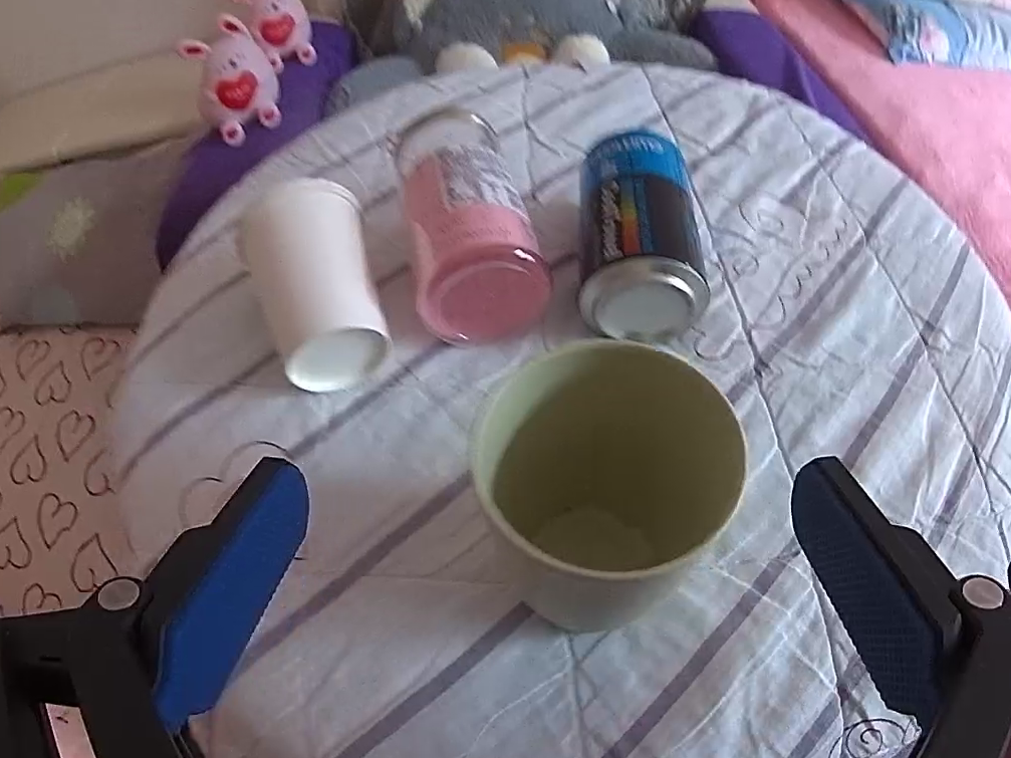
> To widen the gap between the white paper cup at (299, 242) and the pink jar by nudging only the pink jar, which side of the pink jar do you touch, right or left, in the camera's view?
left
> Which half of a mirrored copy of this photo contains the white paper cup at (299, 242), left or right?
right
